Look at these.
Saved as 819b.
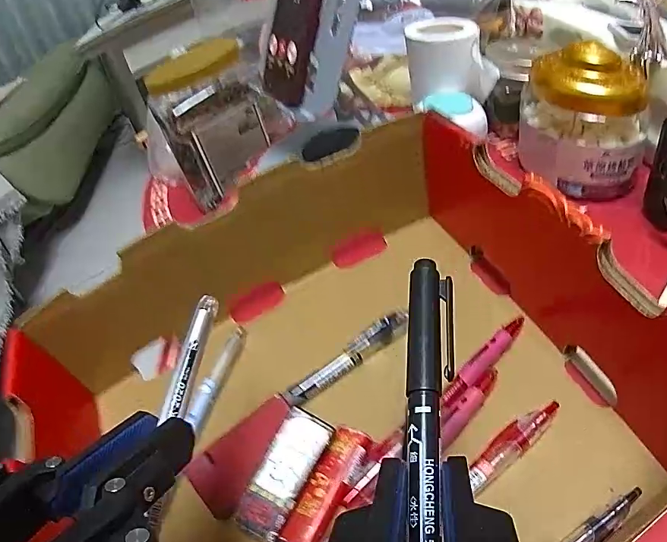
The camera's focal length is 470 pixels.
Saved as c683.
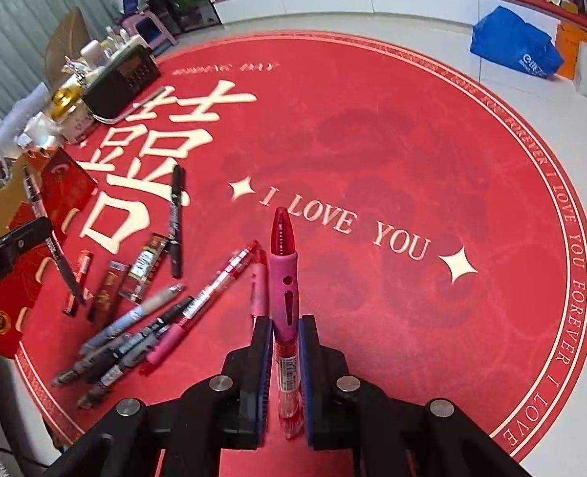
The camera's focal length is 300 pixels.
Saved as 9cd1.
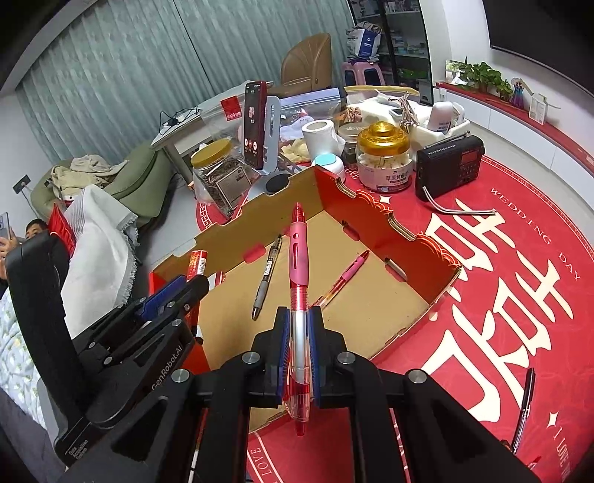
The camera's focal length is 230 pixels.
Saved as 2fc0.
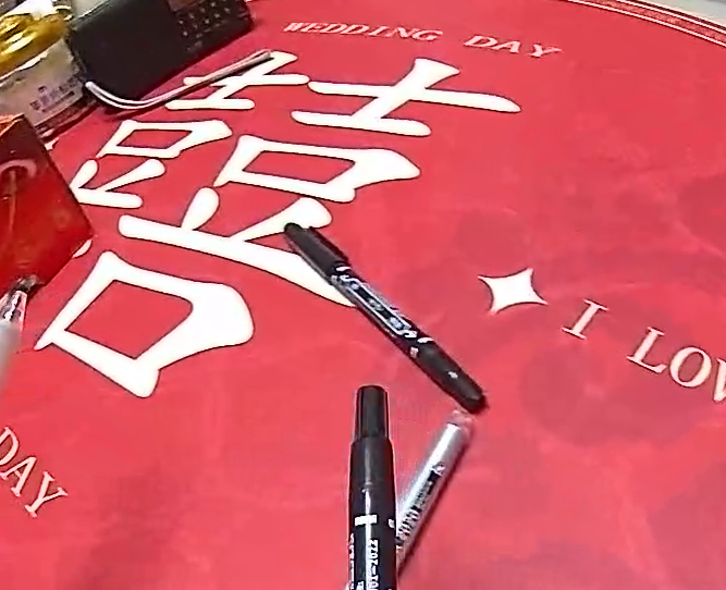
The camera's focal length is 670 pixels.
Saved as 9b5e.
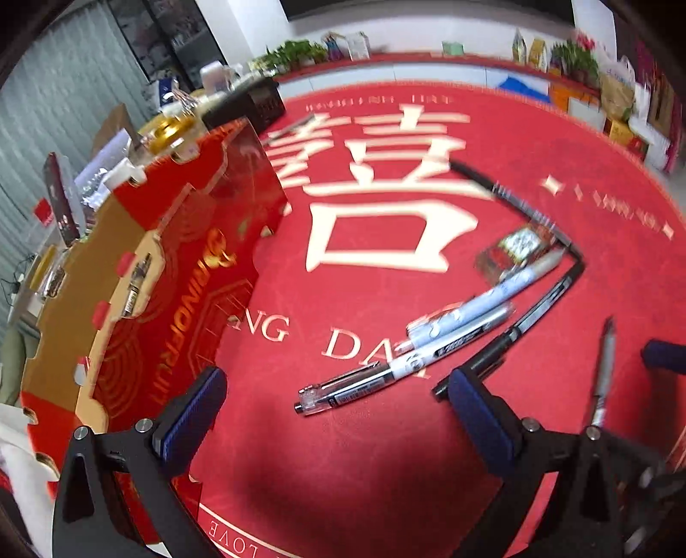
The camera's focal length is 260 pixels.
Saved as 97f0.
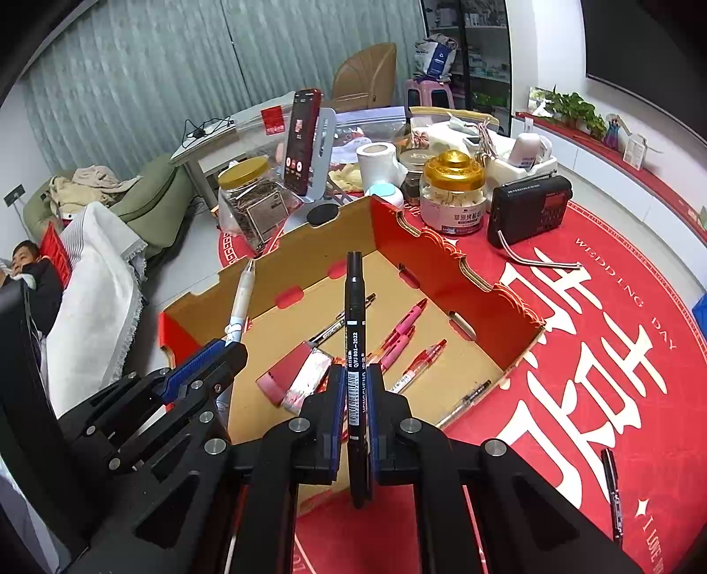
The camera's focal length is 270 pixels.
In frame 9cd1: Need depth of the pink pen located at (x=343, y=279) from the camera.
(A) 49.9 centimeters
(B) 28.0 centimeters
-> B
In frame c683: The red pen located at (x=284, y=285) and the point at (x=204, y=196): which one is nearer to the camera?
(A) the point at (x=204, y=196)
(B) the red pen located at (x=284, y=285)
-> B
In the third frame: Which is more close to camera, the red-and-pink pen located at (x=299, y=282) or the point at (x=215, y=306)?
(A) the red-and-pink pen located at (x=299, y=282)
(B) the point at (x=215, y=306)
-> A
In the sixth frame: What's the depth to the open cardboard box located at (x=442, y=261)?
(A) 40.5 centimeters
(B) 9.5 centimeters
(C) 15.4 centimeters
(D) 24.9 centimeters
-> D
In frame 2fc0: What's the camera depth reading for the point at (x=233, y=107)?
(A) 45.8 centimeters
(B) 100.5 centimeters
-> A
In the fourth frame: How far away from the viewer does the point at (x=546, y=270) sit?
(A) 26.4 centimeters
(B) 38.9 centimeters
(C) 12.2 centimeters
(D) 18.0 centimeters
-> A
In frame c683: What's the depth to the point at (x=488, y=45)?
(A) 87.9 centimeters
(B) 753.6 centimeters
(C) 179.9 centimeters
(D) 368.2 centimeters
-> A
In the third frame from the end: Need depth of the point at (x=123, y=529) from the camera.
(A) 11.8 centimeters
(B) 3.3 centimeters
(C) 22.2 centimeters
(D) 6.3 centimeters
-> C
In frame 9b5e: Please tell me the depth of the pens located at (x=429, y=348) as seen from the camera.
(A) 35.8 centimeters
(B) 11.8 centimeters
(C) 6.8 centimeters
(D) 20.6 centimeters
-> B
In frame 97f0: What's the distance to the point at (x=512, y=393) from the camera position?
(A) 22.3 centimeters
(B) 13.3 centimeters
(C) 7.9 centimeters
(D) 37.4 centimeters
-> A
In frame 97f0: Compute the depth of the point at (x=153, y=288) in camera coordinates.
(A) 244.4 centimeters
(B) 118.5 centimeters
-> B
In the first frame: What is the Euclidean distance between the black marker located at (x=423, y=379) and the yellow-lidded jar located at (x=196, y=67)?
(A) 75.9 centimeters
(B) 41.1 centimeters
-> B
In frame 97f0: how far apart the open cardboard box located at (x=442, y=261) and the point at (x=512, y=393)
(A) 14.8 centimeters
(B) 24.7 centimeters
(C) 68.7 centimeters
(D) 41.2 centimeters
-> A
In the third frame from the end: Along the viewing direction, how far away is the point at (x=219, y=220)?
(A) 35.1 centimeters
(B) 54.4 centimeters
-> A
